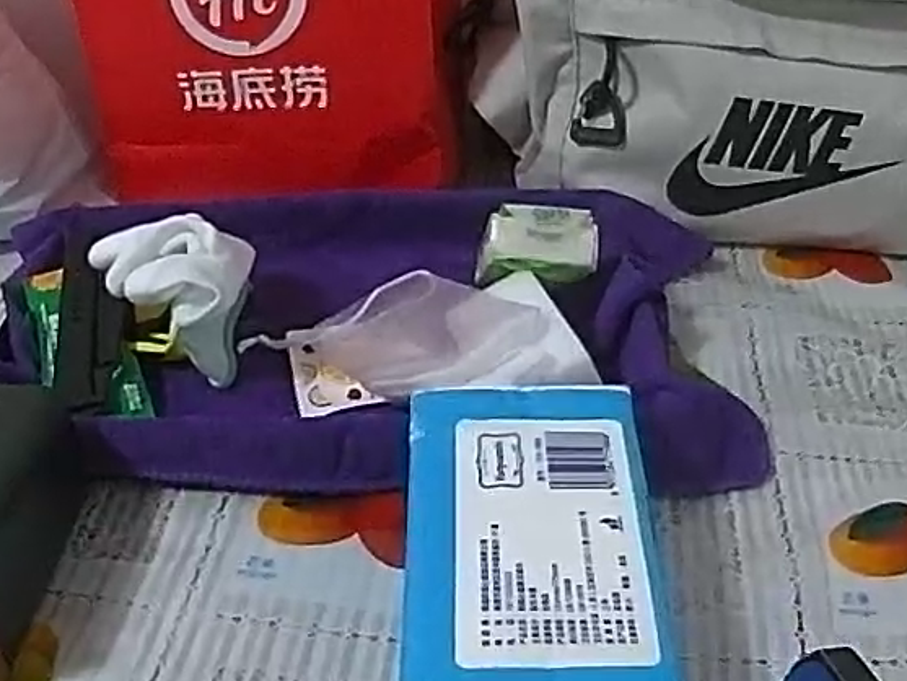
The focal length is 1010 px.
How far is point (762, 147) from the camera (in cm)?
53.7
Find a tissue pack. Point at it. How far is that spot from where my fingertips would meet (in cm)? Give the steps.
Where the fingertips would meet: pixel (371, 642), depth ~ 12.9 cm
Tissue pack: pixel (536, 577), depth ~ 32.0 cm
Ahead = object depth - fingertip depth = 32.0 - 12.9 = 19.1 cm
Right of the fingertips ~ 5.6 cm
Down from the fingertips ~ 3.3 cm
Total distance = sqrt(ahead**2 + right**2 + down**2) = sqrt(19.1**2 + 5.6**2 + 3.3**2) = 20.2 cm
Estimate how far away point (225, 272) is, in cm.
47.3
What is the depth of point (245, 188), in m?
0.639
